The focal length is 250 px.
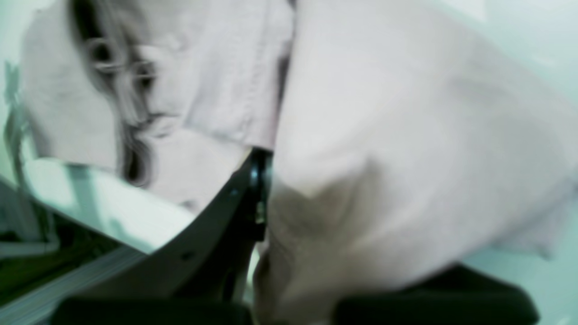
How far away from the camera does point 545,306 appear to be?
13.1 cm

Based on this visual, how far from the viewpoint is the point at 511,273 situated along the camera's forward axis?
126 mm

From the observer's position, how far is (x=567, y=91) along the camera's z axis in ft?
0.34

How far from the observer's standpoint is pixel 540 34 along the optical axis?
0.357ft

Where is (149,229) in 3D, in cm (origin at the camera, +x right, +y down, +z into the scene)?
(-14.4, 6.9, 25.4)

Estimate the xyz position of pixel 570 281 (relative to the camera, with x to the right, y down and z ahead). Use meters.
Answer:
(0.145, 0.061, 0.124)

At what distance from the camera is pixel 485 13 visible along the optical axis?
0.12 metres

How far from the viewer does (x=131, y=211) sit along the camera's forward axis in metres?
0.26

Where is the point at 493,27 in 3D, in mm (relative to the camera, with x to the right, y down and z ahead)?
(95, -63, 114)

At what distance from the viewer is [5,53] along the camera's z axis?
300 millimetres

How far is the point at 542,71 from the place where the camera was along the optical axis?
108mm

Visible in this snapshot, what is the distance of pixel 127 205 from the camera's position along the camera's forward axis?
261 millimetres
